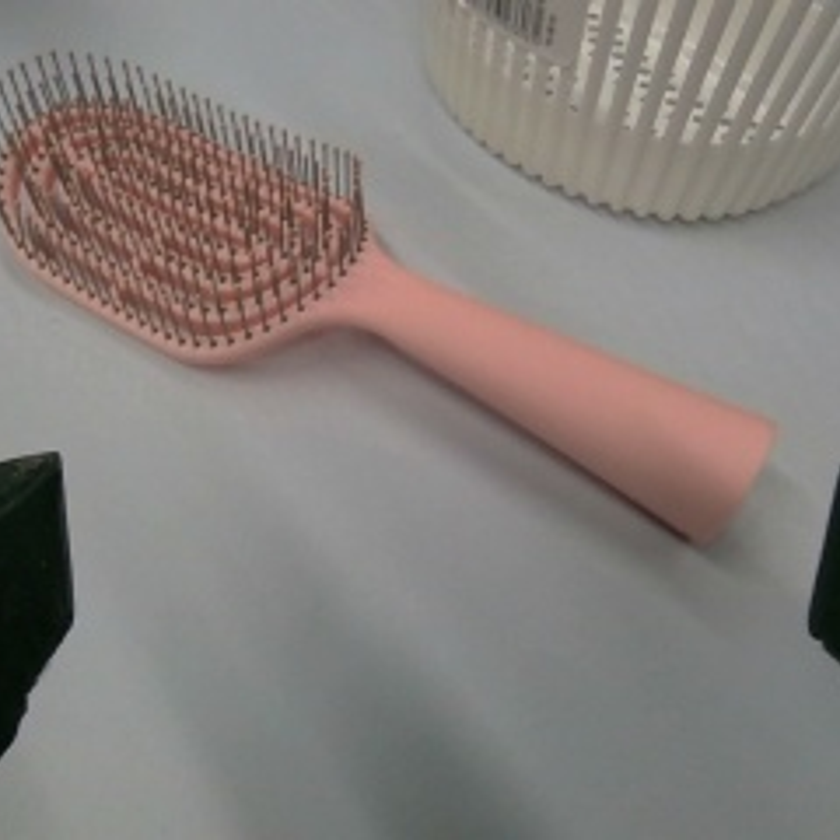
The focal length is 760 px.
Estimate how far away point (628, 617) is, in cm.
16.6
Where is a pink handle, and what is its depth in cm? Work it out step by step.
Pixel: (670, 446)
Edge pixels: (364, 251), (746, 492)
Size in pixels = sqrt((746 - 364)^2 + (492 - 251)^2) = 452 px
Real size: about 10.6 cm
Depth = focal length * real size / size in pixels = 760 * 10.6 / 452 = 17.8 cm
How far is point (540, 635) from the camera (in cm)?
16.4
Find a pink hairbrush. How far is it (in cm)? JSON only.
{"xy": [180, 215], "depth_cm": 22.1}
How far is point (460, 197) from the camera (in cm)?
23.9
